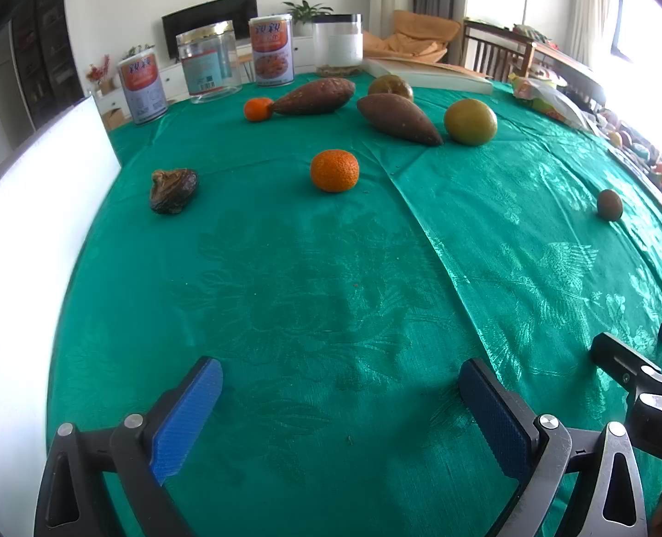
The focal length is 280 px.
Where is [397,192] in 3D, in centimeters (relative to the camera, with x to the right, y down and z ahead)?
(4.5, -5.3, 18.7)

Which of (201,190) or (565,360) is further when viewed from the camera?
(201,190)

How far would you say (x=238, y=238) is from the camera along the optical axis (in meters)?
0.16

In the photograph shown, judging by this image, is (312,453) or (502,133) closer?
(312,453)

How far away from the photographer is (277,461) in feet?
0.29

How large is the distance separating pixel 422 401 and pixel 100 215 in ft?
0.94

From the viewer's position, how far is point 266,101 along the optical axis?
26.4 cm

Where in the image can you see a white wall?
(127,3)

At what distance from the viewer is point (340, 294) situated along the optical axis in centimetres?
13.7

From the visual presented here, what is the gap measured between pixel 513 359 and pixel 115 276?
23.6cm

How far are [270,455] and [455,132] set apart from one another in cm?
28.1

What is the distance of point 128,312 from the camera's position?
0.13 meters

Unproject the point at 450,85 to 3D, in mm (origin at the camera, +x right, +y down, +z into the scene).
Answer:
(193, -307, 369)

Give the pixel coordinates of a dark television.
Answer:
(209, 18)

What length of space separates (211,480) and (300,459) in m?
0.04

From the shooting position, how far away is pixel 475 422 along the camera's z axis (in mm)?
94

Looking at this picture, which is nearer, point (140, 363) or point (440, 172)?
point (140, 363)

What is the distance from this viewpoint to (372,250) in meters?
0.15

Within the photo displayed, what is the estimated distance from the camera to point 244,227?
170mm
